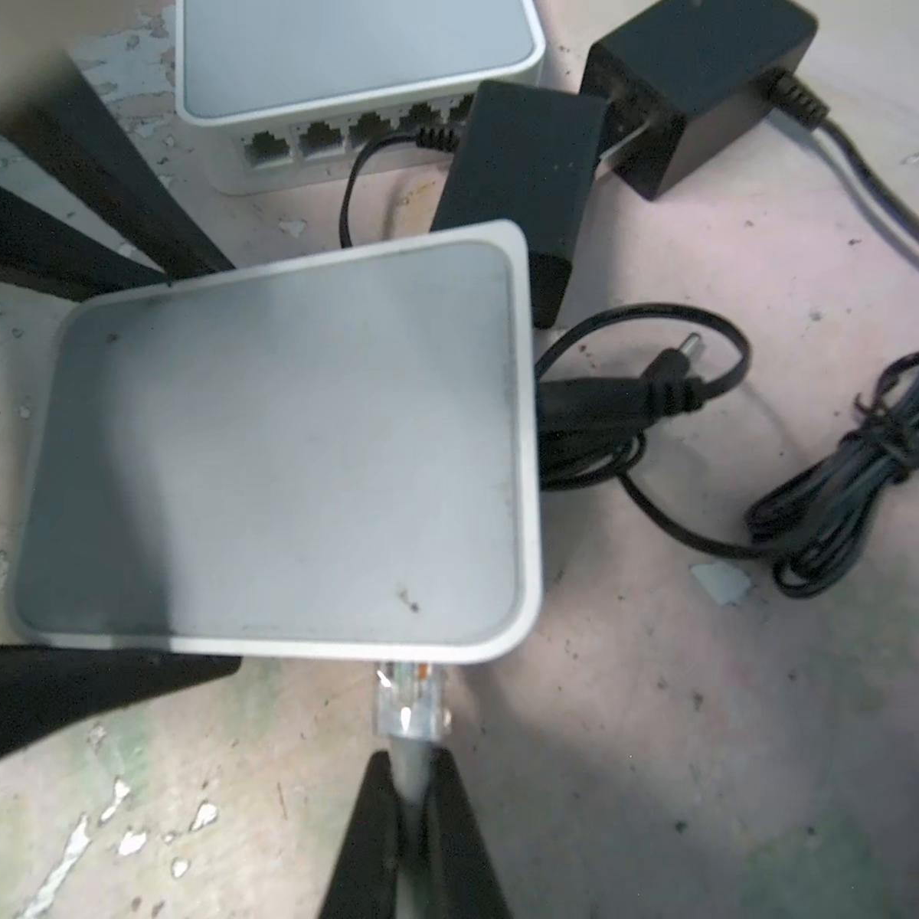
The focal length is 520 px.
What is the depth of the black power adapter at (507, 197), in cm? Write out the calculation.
True size ≈ 3.3 cm
Edge pixels: (446, 182), (581, 216)
Size in the image = √((581 - 446)² + (216 - 182)²) = 139 px
Depth = focal length × true size / size in the image = 520 × 3.3 / 139 = 12.3 cm
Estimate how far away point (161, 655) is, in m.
0.086
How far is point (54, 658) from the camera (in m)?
0.073
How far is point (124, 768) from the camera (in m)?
0.114
